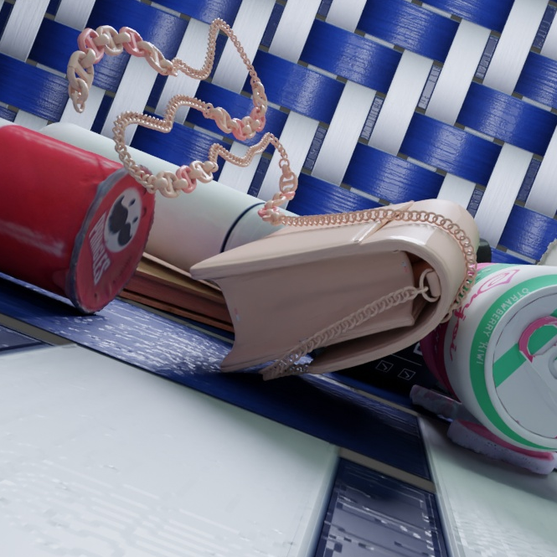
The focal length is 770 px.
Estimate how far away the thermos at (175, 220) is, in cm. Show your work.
Edges: (39, 131), (279, 228)
Physical size parallel to the image plane ≈ 18.1 cm
Apparent size = √((279 - 39)² + (228 - 131)²) = 259 px
Depth = focal length · physical size / apparent size = 770 · 18.1 / 259 = 53.8 cm
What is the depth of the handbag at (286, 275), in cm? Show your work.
Edges: (123, 26), (320, 374)
Physical size parallel to the image plane ≈ 19.2 cm
Apparent size = √((320 - 123)² + (374 - 26)²) = 400 px
Depth = focal length · physical size / apparent size = 770 · 19.2 / 400 = 37.0 cm
